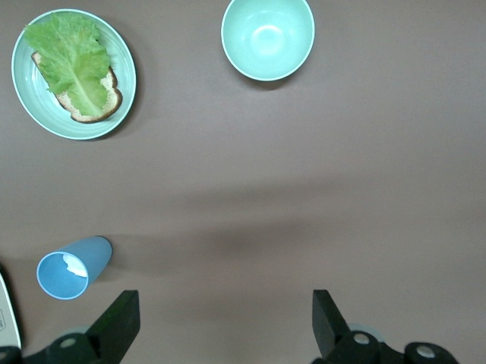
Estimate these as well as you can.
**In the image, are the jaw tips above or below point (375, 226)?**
below

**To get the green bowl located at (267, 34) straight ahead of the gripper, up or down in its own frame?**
up

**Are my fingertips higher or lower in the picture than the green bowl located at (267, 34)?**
lower

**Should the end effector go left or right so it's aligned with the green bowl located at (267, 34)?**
right

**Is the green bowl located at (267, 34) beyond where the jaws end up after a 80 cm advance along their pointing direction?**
no

